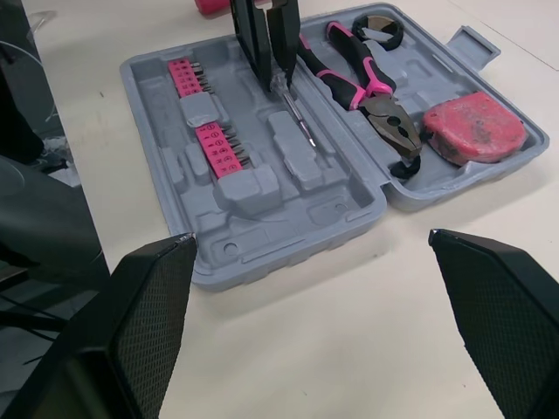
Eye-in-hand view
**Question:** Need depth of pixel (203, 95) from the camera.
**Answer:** 9.7in

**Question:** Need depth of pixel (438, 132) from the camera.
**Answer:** 9.1in

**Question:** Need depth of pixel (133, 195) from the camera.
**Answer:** 8.6in

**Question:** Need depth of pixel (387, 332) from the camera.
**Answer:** 6.8in

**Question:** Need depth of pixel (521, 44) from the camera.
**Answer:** 12.5in

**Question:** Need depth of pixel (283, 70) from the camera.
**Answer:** 9.6in

